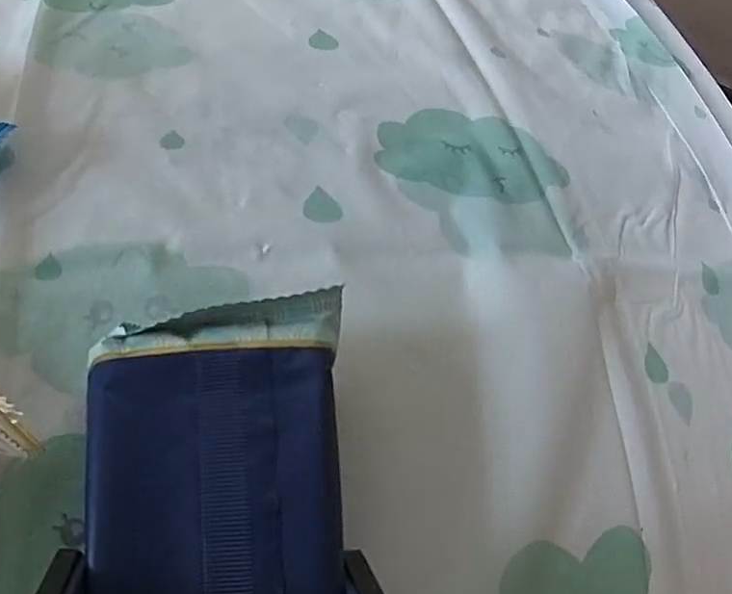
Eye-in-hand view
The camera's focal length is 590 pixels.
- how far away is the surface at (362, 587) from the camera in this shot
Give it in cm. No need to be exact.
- 9 cm.
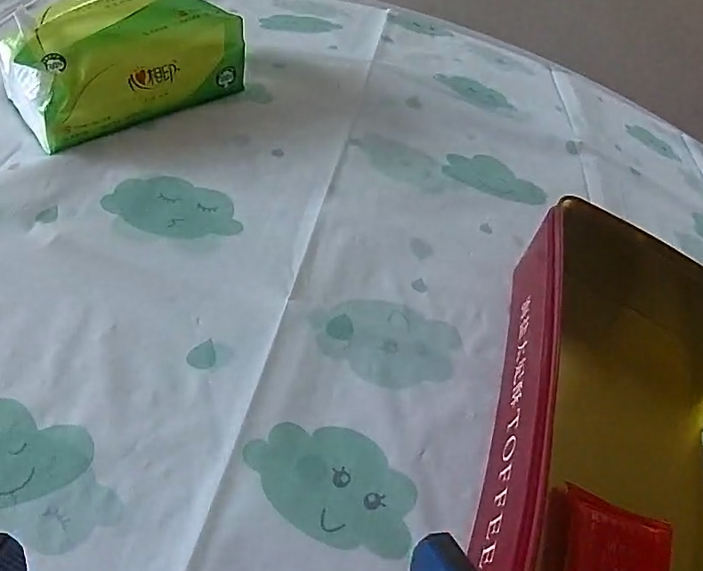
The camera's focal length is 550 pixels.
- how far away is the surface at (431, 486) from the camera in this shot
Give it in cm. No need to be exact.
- 19 cm.
